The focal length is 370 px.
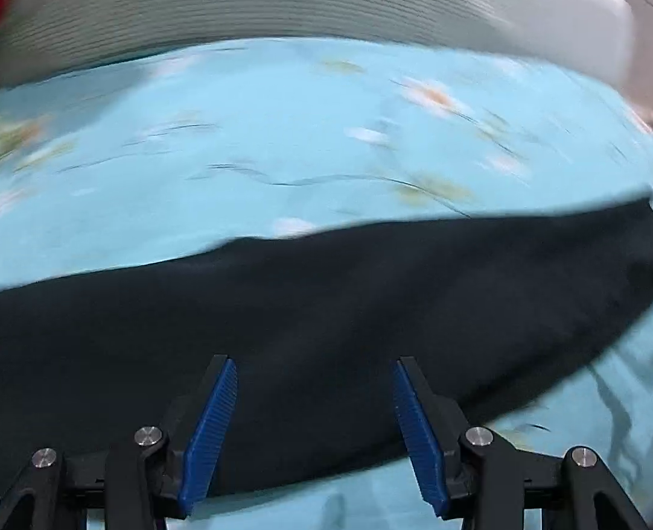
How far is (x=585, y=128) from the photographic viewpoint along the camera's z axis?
1.609 ft

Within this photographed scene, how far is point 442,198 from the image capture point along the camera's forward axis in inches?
13.18

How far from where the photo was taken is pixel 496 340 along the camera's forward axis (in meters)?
0.222

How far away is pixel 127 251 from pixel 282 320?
5.42 inches

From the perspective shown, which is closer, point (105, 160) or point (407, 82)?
point (105, 160)

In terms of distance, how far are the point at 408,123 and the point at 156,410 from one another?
410mm

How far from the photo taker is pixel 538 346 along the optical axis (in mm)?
220

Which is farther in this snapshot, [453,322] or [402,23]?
[402,23]

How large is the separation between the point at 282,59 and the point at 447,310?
42.1cm

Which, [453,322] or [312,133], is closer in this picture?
[453,322]

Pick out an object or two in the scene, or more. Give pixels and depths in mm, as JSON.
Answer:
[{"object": "black pants", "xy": [274, 322], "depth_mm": 219}, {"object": "blue floral bedsheet", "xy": [292, 153], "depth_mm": 360}]

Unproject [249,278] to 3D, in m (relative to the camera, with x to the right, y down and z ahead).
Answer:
(-0.049, 0.009, 0.234)

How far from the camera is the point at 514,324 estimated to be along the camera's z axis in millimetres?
232

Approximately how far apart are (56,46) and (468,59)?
28.26 inches

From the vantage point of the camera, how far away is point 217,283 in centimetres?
22.8

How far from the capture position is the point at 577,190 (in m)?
0.373

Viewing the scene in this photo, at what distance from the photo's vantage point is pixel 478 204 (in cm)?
33.5

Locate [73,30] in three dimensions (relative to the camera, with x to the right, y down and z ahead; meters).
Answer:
(-0.403, -0.380, 0.403)
